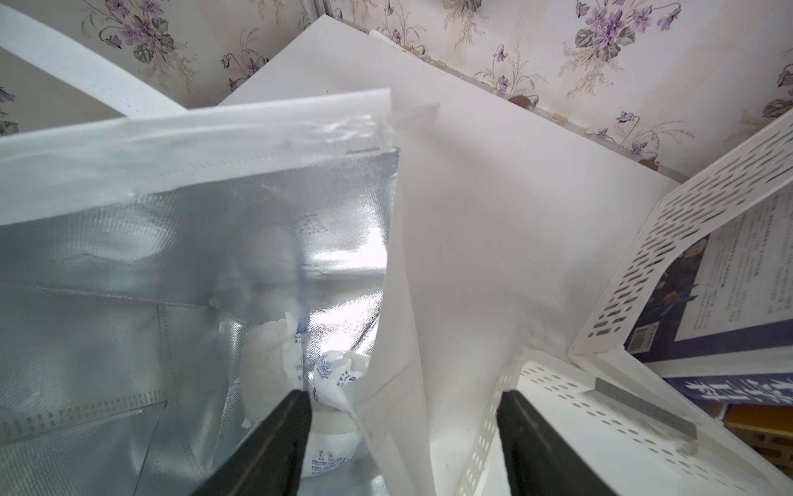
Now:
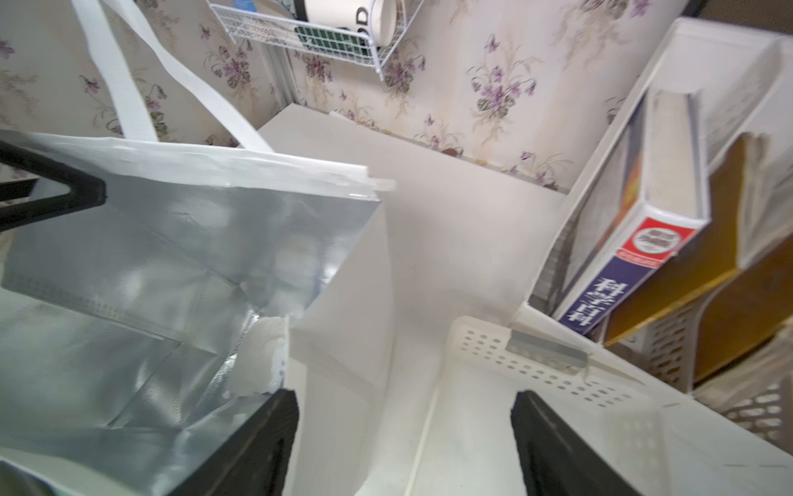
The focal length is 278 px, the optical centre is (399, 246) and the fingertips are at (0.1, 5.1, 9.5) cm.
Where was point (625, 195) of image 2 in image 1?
out of view
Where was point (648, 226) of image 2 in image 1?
out of view
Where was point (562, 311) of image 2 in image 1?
[677, 372]
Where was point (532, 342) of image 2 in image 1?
[624, 401]
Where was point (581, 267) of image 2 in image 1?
[734, 330]
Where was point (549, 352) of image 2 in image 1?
[647, 417]
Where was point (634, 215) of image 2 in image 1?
out of view
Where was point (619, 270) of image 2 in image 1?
out of view
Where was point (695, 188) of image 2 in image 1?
out of view
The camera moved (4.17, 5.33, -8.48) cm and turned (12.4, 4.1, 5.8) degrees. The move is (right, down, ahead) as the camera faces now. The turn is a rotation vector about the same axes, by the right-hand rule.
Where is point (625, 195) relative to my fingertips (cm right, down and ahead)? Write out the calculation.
Same point in image 1: out of view, so can't triangulate
Depth ≈ 22.5 cm
Right of the camera ≈ 18.4 cm
Down from the camera ≈ -3.8 cm
From the fingertips = (right, down, depth) − fingertips = (18.4, -3.8, 22.5) − (0.1, 5.1, 9.5) = (18.3, -8.9, 13.0) cm
Between the fingers? no
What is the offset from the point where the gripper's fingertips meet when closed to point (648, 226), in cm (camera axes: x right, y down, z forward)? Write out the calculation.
Same point in image 1: out of view, so can't triangulate
Depth ≈ 18.6 cm
Right of the camera = (x − centre x) × depth ÷ focal length = (648 − 399) × 18.6 ÷ 278 = 16.7 cm
Down from the camera = (y − centre y) × depth ÷ focal length = (226 − 246) × 18.6 ÷ 278 = -1.3 cm
From the fingertips = (right, down, depth) − fingertips = (16.7, -1.3, 18.6) − (0.1, 5.1, 9.5) = (16.6, -6.4, 9.1) cm
Between the fingers? no
